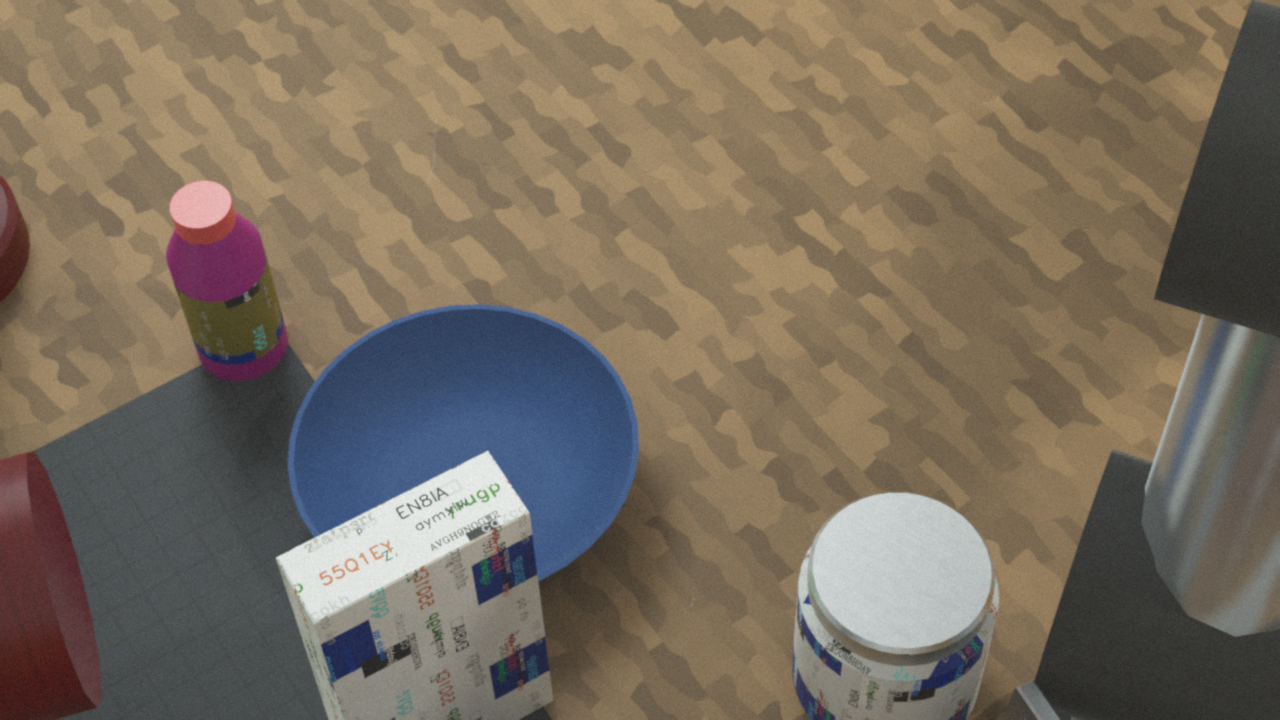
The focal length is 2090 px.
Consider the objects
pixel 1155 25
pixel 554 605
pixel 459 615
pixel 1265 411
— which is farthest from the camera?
pixel 1155 25

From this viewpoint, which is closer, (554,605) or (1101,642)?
(1101,642)

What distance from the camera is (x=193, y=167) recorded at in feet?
3.926

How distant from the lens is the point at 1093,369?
1.101m

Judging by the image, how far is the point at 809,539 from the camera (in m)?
1.045

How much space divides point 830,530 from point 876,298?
23.5 centimetres

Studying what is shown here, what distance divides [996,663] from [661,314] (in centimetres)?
26.5

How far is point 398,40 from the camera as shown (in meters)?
1.251

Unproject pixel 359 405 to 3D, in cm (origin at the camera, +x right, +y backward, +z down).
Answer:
(-14.4, -107.4, 2.3)

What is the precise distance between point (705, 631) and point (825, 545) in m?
0.117

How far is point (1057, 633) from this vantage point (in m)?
0.773

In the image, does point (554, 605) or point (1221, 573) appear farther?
point (554, 605)

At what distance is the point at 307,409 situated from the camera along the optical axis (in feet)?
3.442

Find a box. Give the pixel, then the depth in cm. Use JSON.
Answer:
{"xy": [426, 605], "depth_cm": 86.5}

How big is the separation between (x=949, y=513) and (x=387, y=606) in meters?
0.256

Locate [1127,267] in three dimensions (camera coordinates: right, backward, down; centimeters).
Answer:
(26.6, -114.0, -5.0)

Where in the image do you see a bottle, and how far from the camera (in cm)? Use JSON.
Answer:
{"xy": [224, 284], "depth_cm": 104.3}

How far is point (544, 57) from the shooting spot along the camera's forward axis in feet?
4.070

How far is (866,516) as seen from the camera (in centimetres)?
93.2
